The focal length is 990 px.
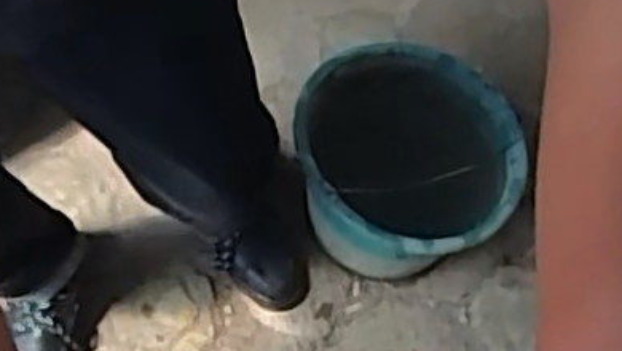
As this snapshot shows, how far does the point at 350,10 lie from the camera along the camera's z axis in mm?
1632

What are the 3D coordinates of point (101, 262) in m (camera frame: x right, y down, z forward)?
(-0.289, 0.120, 1.352)

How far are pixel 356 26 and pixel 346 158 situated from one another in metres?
0.44

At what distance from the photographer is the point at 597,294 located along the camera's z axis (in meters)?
0.37

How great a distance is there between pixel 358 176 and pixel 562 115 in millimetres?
876

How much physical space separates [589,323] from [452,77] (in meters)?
0.97

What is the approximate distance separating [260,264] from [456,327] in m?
0.29

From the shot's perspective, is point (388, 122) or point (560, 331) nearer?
point (560, 331)

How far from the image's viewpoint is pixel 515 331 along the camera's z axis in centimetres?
137.1

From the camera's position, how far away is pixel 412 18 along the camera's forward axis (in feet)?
5.42

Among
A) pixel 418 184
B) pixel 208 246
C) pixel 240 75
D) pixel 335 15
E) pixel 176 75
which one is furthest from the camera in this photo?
pixel 335 15

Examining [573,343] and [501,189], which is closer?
[573,343]

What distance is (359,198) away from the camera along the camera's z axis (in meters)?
1.22

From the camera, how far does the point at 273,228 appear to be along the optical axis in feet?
4.44

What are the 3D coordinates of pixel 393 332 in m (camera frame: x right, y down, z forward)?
(0.112, 0.214, 1.358)

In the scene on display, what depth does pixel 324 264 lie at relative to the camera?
1.39m

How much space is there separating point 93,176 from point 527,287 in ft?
2.06

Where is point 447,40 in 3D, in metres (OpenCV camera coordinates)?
(0.224, -0.222, 1.663)

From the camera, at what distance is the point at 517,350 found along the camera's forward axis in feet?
4.45

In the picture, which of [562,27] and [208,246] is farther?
[208,246]

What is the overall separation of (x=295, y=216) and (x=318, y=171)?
0.18 meters

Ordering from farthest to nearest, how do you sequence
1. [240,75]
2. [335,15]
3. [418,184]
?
[335,15]
[418,184]
[240,75]

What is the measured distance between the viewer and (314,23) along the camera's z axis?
1601 millimetres
